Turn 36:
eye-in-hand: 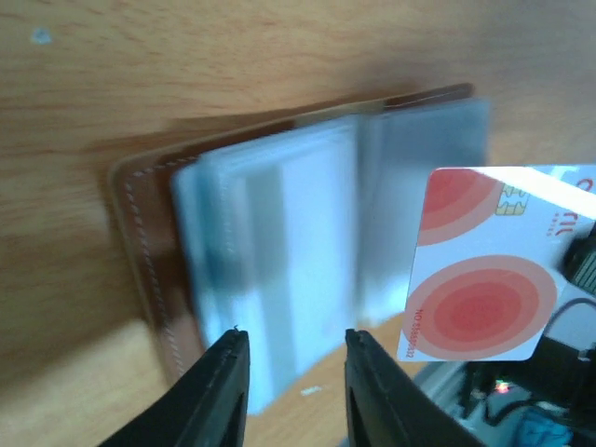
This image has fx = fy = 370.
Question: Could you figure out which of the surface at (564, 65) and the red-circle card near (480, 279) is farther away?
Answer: surface at (564, 65)

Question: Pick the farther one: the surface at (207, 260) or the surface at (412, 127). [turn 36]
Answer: surface at (412, 127)

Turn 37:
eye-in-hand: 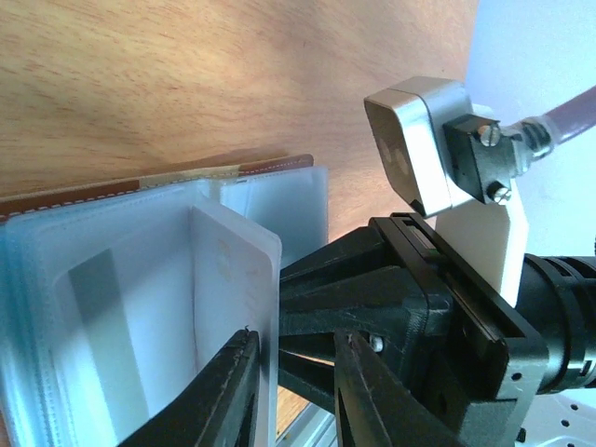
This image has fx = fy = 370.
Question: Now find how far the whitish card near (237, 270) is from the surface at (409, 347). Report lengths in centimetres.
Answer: 6.4

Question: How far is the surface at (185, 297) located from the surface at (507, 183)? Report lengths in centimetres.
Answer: 10.7

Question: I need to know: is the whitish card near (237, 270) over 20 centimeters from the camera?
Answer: no

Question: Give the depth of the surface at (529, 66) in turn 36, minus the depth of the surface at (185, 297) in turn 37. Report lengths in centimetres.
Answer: 12.3

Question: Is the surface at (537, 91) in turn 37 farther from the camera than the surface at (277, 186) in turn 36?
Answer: yes

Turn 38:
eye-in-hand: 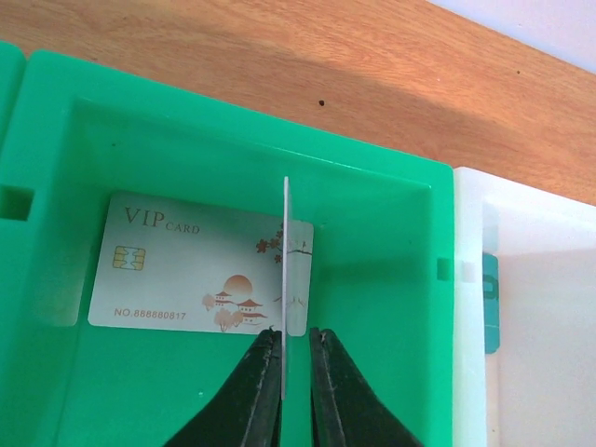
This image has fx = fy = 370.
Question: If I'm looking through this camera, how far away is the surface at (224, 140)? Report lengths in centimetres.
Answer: 9.4

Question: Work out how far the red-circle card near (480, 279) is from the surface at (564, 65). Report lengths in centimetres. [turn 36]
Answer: 27.6

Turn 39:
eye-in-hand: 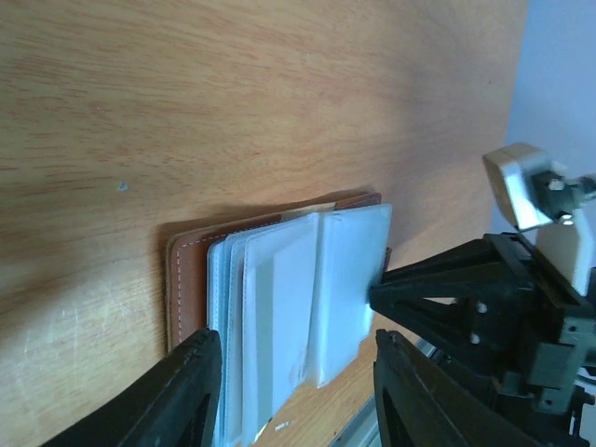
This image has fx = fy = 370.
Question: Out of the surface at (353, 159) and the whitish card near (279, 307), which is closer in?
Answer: whitish card near (279, 307)

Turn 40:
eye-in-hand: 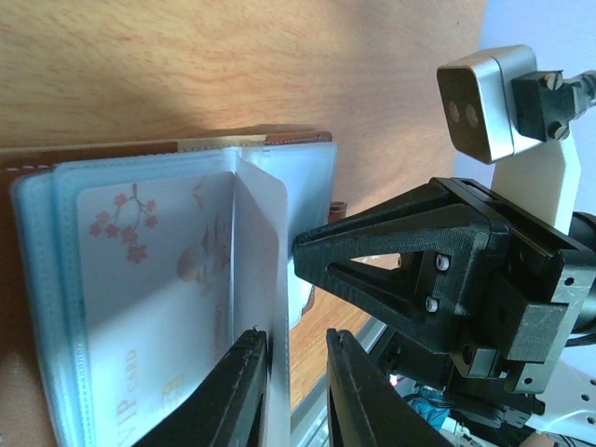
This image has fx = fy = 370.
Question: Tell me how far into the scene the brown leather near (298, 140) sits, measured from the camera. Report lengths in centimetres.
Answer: 16.7

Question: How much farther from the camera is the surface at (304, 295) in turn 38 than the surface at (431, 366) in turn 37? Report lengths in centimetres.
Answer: 4.4

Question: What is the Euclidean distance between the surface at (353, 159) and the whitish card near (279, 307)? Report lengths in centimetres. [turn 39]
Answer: 9.9

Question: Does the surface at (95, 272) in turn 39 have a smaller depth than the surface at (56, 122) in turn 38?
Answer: no

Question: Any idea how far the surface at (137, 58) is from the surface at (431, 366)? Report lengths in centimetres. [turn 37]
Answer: 13.6

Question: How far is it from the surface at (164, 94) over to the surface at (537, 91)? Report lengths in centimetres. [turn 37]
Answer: 64.4

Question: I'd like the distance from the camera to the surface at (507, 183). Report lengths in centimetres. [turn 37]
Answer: 10.7

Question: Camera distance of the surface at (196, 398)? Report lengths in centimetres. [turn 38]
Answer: 14.9

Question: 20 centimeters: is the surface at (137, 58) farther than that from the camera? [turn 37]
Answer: no

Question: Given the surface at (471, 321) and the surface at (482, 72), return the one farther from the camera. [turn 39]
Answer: surface at (482, 72)

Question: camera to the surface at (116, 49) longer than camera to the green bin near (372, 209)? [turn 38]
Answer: yes

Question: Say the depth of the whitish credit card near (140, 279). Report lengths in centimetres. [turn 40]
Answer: 10.1

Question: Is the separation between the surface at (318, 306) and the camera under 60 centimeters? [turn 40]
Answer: yes

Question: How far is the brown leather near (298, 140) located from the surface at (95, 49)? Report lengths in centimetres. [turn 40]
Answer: 9.5

